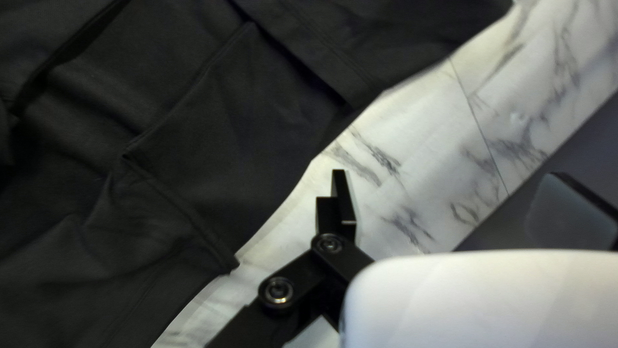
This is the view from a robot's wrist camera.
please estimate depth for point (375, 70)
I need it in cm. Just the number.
24.8
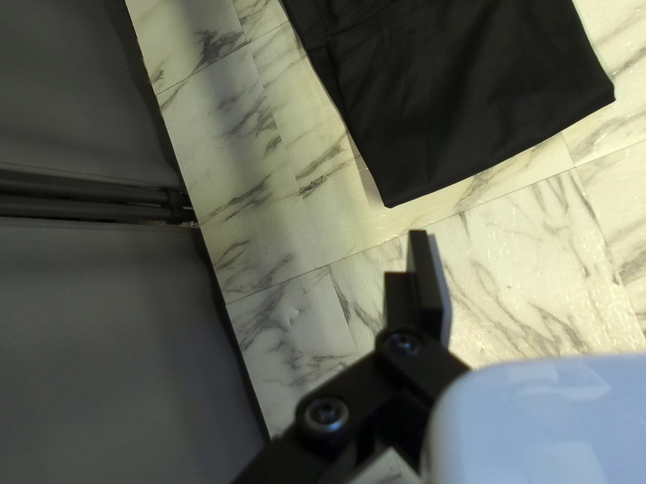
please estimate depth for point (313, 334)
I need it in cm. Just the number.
61.7
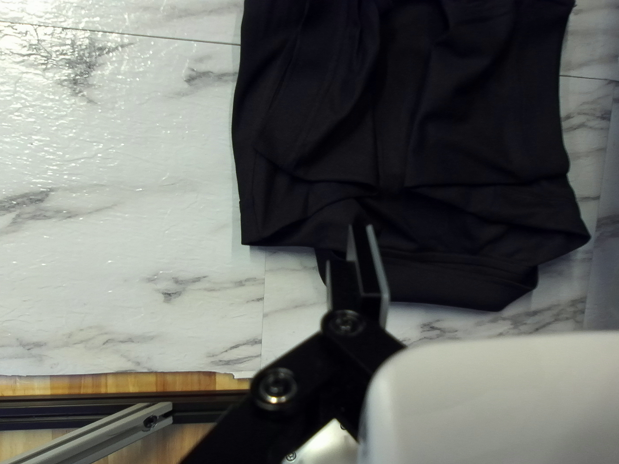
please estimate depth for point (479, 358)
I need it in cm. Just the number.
7.6
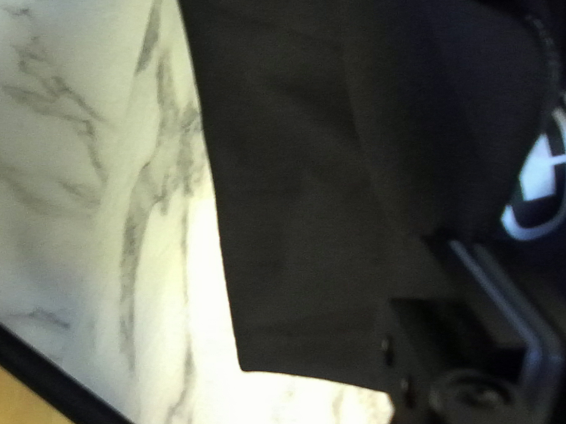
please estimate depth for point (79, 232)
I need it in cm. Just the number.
51.7
